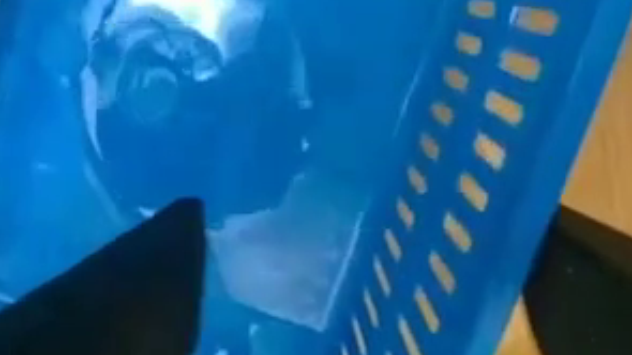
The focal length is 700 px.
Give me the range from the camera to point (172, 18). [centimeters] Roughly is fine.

Roughly 14 cm

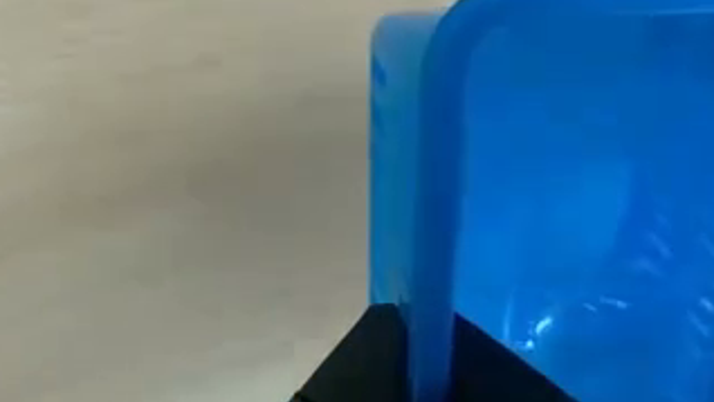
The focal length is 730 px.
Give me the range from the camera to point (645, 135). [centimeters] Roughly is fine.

Roughly 16 cm

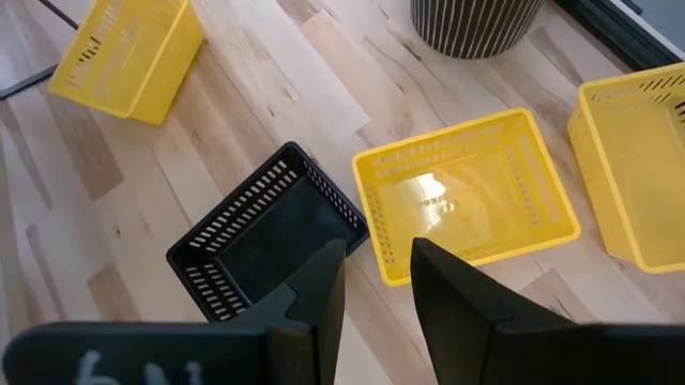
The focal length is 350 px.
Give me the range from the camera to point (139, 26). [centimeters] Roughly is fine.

Roughly 45 cm

